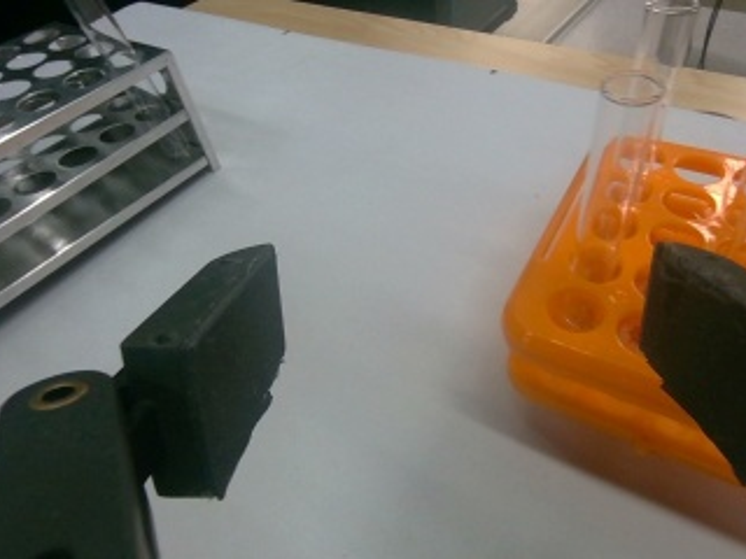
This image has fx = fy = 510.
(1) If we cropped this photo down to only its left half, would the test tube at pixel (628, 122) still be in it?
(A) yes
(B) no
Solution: B
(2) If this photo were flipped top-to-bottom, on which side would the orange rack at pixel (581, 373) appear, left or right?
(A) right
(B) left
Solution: A
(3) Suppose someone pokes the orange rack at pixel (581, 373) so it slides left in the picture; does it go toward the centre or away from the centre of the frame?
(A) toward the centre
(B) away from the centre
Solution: A
